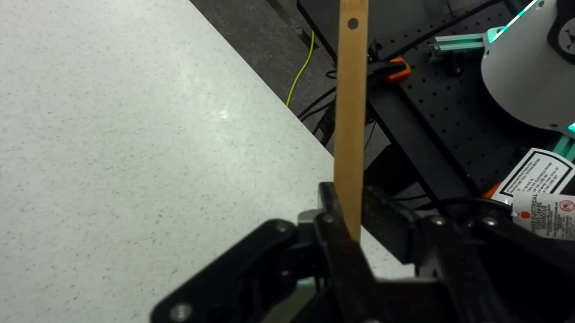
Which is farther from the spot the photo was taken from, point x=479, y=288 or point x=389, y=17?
point x=389, y=17
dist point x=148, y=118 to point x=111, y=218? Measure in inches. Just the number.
4.0
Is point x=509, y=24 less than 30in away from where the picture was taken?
yes
